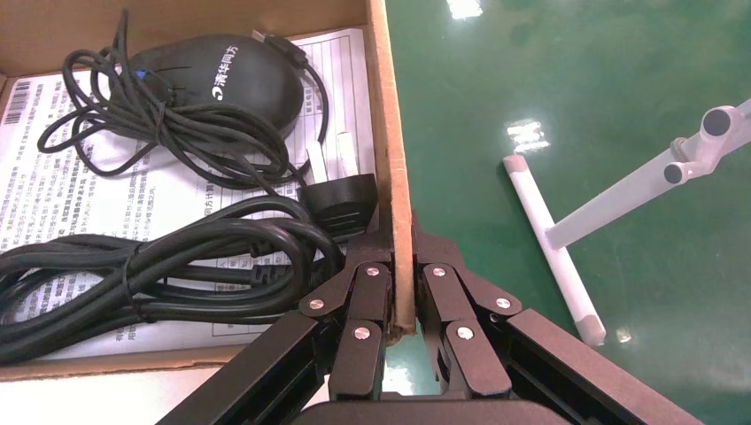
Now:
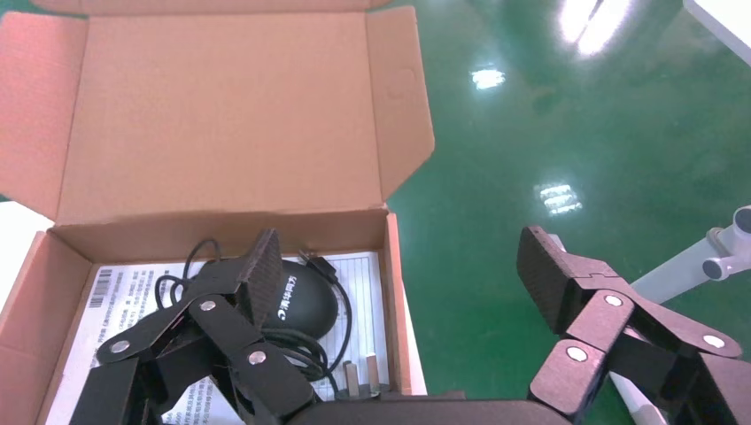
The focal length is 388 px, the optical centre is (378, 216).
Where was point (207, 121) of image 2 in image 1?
out of view
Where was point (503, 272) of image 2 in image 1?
[469, 199]
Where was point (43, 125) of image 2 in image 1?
out of view
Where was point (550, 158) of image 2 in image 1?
[522, 87]
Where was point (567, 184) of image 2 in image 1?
[537, 114]
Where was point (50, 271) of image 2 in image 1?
out of view
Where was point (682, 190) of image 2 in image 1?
[648, 124]
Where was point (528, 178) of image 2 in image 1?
[499, 106]
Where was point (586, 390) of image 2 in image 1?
on the gripper
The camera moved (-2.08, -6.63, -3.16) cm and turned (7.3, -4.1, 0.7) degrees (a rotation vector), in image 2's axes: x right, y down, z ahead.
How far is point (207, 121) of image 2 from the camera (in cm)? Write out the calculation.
Match in image 1: out of view, so can't triangulate
Depth by eye ≈ 28.6 cm
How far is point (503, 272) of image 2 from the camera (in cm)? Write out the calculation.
Match in image 1: (469, 199)
Lens distortion: small
Corrected for the turn = (469, 199) rotated by (-7.3, 4.1, -0.7) degrees = (499, 247)
Disparity in y = 247 - 272 = -25 px
Pixels from centre = 247 - 216 = 31 px
Depth = (focal length · move down - pixels from centre · move ahead) / disparity = (388 · (-6.63) - 31 · (-3.16)) / (-25) = (-2572.44 - (-97.96)) / (-25) = -2474.48 / (-25) = 99.0 cm
